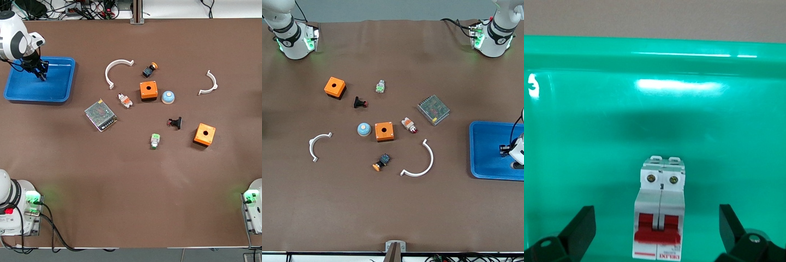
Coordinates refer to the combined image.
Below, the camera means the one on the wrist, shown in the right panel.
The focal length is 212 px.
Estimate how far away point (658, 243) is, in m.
0.15
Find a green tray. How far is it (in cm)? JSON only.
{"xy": [756, 142], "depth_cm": 20.4}
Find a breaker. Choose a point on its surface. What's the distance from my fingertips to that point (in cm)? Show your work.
Where the fingertips would meet: pixel (657, 208), depth: about 16.4 cm
Breaker: pixel (661, 191), depth: about 16.7 cm
Forward = object depth - fingertip depth = 16.7 - 16.4 = 0.3 cm
Right of the fingertips: about 0.4 cm
Down from the fingertips: about -1.2 cm
Total distance = sqrt(forward^2 + right^2 + down^2) = sqrt(0.3^2 + 0.4^2 + (-1.2)^2) = 1.3 cm
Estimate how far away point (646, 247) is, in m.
0.15
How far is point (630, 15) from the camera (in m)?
0.19
